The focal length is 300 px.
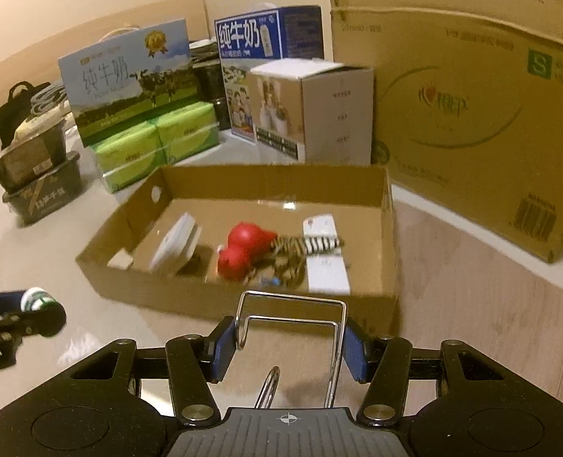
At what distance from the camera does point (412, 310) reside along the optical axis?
0.275 meters

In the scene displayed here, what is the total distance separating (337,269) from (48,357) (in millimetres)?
341

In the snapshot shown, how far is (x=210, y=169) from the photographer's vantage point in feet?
1.394

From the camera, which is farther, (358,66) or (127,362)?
(358,66)

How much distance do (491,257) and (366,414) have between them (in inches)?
13.84

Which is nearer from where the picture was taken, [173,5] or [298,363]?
[298,363]

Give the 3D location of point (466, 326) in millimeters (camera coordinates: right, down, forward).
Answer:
(179, 92, 249)

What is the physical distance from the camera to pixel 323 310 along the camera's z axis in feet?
0.777

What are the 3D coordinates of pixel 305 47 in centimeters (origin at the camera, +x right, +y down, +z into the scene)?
(3.8, -29.9, 44.4)

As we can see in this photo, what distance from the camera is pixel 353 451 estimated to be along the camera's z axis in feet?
0.143

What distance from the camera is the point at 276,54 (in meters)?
0.444

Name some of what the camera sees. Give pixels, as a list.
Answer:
- bent metal wire bracket [293, 314]

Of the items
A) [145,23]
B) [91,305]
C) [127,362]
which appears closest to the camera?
[127,362]

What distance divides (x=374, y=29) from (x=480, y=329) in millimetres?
388

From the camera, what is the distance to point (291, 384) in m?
0.230

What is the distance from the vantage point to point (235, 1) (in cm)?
131.2

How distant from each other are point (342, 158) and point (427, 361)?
1.223 ft

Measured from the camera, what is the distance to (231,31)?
0.500 m
